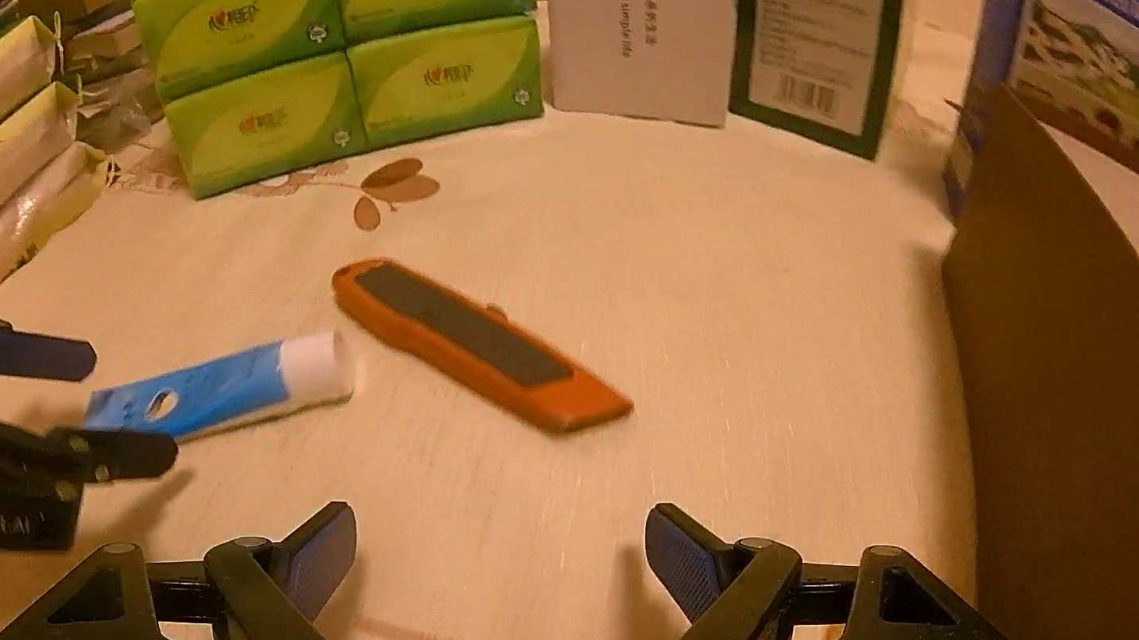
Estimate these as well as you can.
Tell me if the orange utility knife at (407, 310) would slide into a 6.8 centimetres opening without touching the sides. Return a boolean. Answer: True
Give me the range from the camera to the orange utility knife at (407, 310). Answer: 24.3 centimetres
